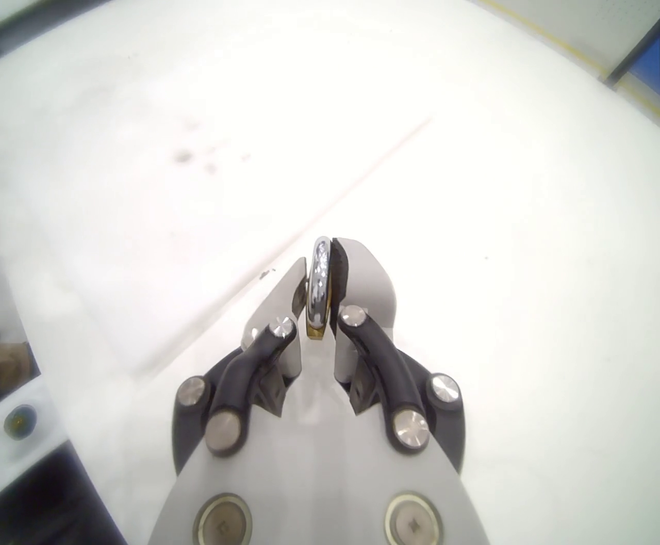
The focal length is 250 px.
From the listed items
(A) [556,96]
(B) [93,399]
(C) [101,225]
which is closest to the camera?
(B) [93,399]

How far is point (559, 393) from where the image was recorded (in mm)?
142

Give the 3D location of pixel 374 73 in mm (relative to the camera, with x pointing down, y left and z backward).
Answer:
(-190, -48, -246)

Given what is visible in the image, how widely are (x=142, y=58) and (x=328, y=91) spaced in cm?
20.3

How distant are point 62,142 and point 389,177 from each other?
0.288m

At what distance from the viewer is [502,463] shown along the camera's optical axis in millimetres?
128

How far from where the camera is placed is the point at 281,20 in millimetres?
276

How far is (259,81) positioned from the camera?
0.234 metres

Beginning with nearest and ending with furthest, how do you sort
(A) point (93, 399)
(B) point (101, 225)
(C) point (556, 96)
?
(A) point (93, 399), (B) point (101, 225), (C) point (556, 96)

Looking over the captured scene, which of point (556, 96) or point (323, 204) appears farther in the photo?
point (556, 96)

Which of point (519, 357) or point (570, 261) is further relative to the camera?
point (570, 261)

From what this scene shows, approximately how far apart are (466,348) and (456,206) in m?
0.105

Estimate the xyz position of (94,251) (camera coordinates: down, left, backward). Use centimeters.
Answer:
(-0.6, 16.3, -16.6)

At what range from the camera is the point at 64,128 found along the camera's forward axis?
8.12 inches

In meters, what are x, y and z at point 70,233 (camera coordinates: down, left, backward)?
(-0.020, 0.188, -0.171)

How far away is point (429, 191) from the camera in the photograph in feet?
0.639

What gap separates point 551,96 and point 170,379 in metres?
0.426

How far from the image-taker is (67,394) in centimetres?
13.3

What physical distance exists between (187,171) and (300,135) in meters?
0.096

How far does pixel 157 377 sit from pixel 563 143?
38.2 cm

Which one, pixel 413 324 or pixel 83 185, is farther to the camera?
pixel 83 185

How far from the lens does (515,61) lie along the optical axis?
0.874ft

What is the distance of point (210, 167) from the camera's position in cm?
19.4
